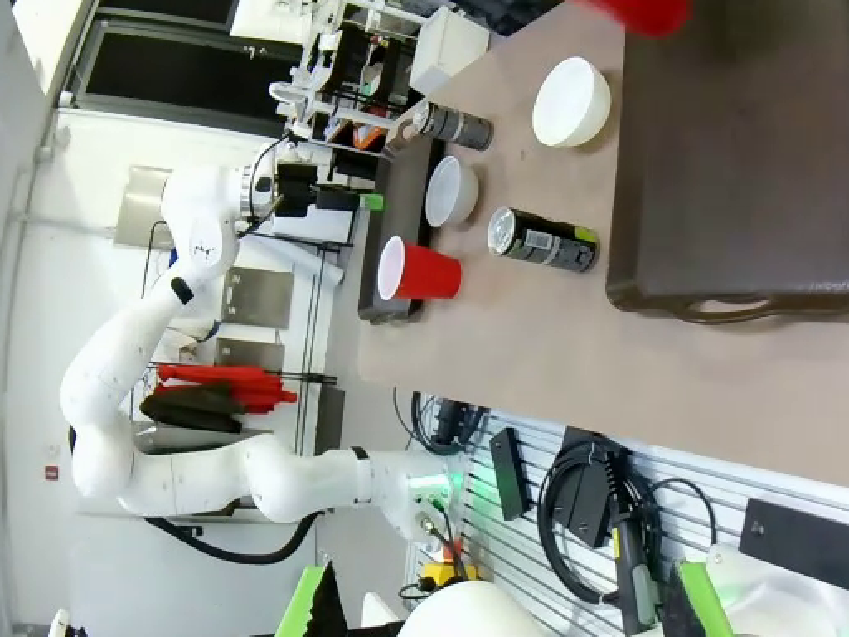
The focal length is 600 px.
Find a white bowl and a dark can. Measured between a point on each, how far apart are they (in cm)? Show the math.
White bowl: at (574, 100), depth: about 61.4 cm
Dark can: at (518, 234), depth: about 58.7 cm
Gap in the image plane: about 18.5 cm
Depth gap = 61.4 - 58.7 = 2.7 cm
Distance = sqrt(gap in the image plane^2 + depth gap^2) = sqrt(18.5^2 + 2.7^2) = 18.7 cm
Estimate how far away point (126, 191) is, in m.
3.605
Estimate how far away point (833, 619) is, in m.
0.496
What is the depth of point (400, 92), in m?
2.955
